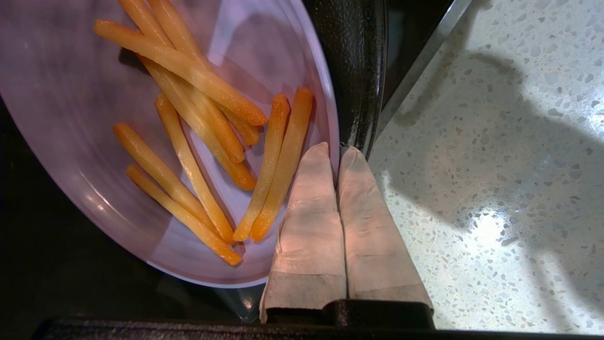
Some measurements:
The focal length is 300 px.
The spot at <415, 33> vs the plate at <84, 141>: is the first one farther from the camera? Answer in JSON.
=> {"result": false}
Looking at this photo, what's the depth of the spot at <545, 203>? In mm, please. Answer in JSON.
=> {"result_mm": 139}
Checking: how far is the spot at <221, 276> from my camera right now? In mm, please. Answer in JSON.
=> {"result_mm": 179}
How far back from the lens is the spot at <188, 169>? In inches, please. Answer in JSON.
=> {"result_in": 7.0}
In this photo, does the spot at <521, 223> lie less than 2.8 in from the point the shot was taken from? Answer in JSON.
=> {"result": false}
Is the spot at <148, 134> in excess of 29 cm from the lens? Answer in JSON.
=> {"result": false}
